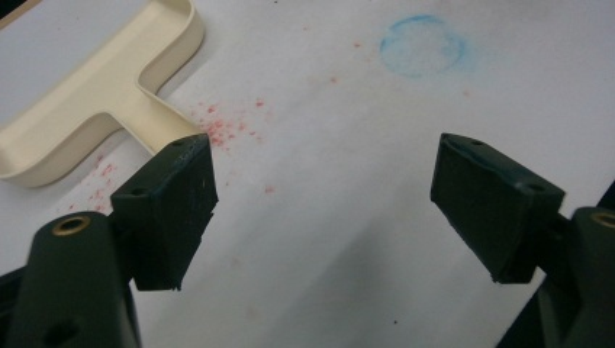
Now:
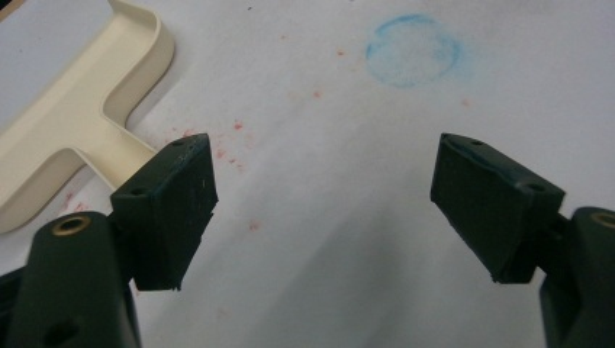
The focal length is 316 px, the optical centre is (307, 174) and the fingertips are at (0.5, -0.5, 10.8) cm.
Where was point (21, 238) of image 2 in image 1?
[53, 192]
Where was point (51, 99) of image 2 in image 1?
[88, 71]
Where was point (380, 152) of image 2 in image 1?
[387, 132]
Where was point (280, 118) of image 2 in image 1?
[298, 98]
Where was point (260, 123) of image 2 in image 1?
[279, 102]
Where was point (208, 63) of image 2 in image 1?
[234, 47]
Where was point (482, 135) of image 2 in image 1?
[479, 121]
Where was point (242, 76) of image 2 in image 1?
[266, 60]
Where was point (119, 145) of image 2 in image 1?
[153, 112]
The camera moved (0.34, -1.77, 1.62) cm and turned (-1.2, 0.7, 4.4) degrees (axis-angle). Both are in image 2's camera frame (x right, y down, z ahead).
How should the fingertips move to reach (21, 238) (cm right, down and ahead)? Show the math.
Same point in image 1: (53, 192)
Lens distortion: small
Without the rotation = (53, 192) rotated by (1.2, -0.7, -4.4) degrees = (49, 205)
Shift in y = 205 - 238 = -33 px
Pixels from centre = 205 - 174 = 31 px
Depth = (focal length × move down - pixels from centre × move ahead) / shift = (316 × (-1.77) - 31 × 1.62) / (-33) = (-559.32 - 50.22) / (-33) = -609.54 / (-33) = 18.5 cm
Right of the camera ≈ -17.0 cm
Down from the camera ≈ 3.8 cm
From the fingertips = (right, down, depth) - fingertips = (-17.0, 3.8, 18.5) - (0.5, -0.5, 10.8) = (-17.5, 4.3, 7.7) cm
Between the fingers? no
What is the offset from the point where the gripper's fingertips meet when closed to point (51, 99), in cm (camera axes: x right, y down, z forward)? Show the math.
Same point in image 1: (88, 71)
Lens distortion: small
Without the rotation = (88, 71) rotated by (1.2, -0.7, -4.4) degrees = (73, 80)
Shift in x = 73 - 51 = 22 px
Pixels from centre = 73 - 307 = -234 px
Depth = (focal length × move right - pixels from centre × move ahead) / shift = (316 × 0.34 - (-234) × 1.62) / 22 = (107.44 - (-379.08)) / 22 = 486.52 / 22 = 22.1 cm
Right of the camera ≈ -18.1 cm
Down from the camera ≈ -5.3 cm
From the fingertips = (right, down, depth) - fingertips = (-18.1, -5.3, 22.1) - (0.5, -0.5, 10.8) = (-18.6, -4.8, 11.3) cm
Between the fingers? no
